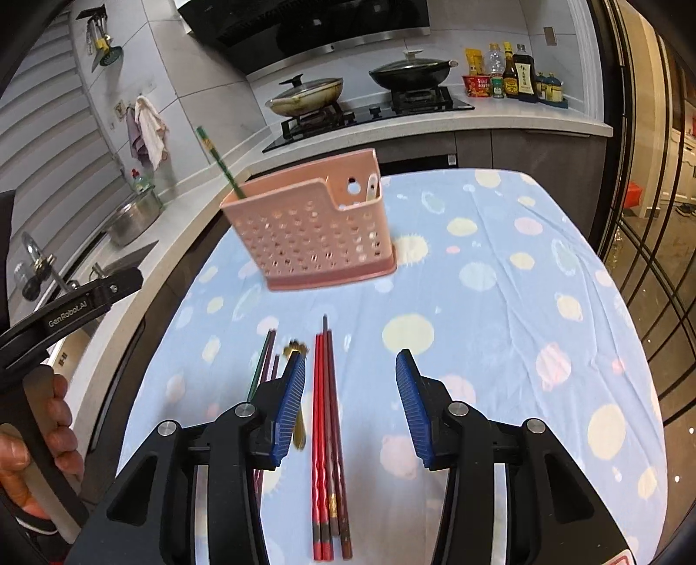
Distance of the surface at column 345, row 96 from the lens? Measure in cm. A rough figure will do.
Answer:
105
Estimate depth: the surface at column 221, row 215. Measure in cm. A rough figure will do.
Answer:
67
Not the pixel distance, the real one: how far is the surface at column 263, row 487 from the surface at column 245, row 145? Measure in cm. A rough figure will do.
Answer:
120
